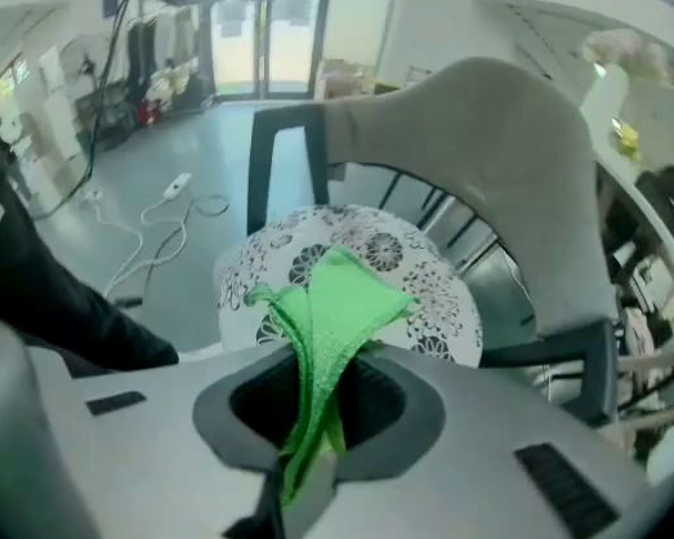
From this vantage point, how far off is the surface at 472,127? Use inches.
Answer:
~9.7 in
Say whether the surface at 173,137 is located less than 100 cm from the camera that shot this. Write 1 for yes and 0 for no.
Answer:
0
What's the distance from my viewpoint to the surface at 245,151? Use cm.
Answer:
~120.1 cm
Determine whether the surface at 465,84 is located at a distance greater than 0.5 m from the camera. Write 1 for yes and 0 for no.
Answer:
0
